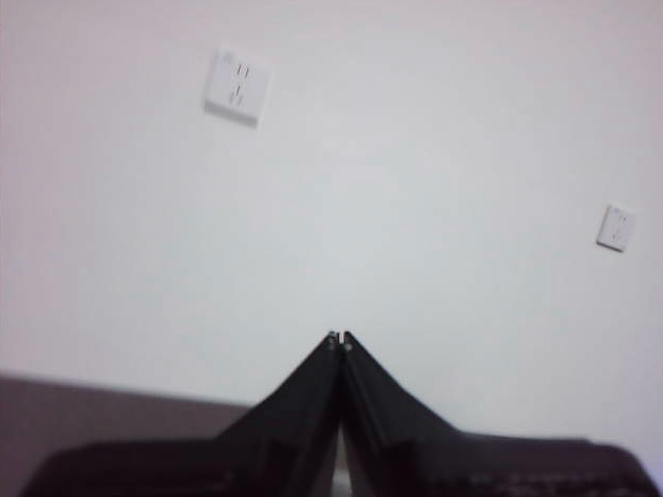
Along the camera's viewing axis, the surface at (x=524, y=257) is 945 mm out.
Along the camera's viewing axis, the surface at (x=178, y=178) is 752 mm out.
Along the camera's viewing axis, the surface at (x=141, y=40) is 703 mm out.
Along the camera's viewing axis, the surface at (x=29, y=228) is 710 mm out.
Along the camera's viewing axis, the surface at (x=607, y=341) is 1035 mm out.
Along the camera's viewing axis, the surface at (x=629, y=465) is 53 mm out.
